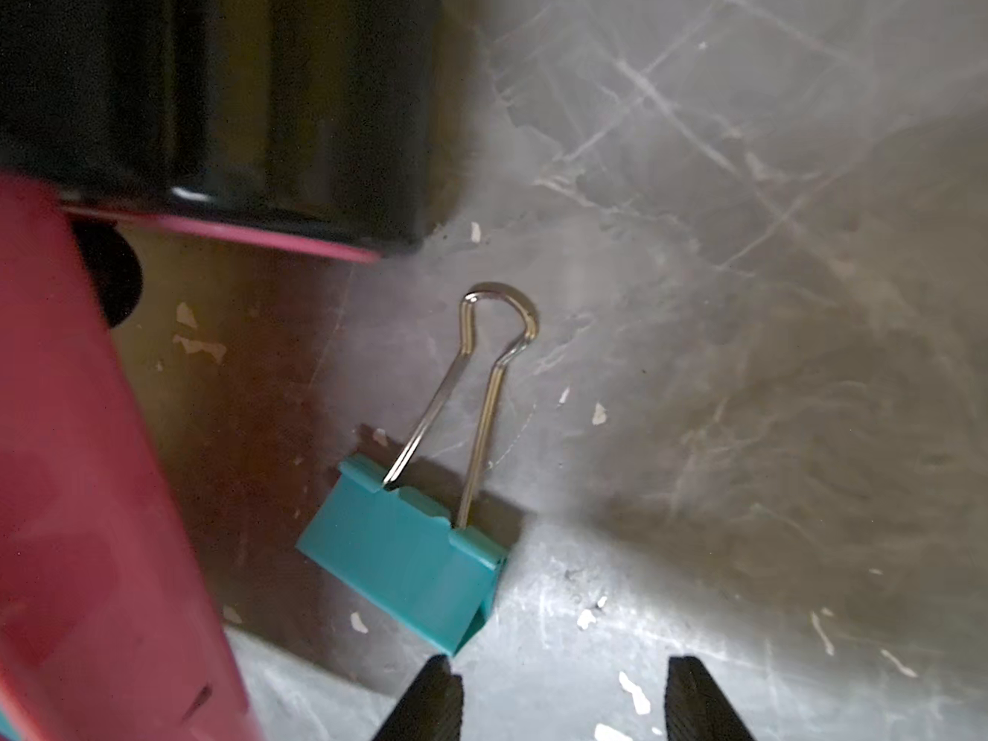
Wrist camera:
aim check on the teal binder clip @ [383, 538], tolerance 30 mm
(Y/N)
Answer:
N
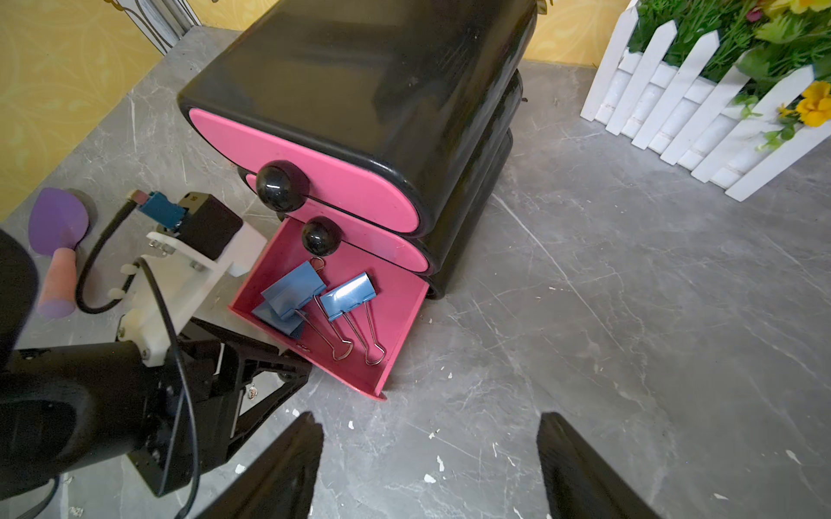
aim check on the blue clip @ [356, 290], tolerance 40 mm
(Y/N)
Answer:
N
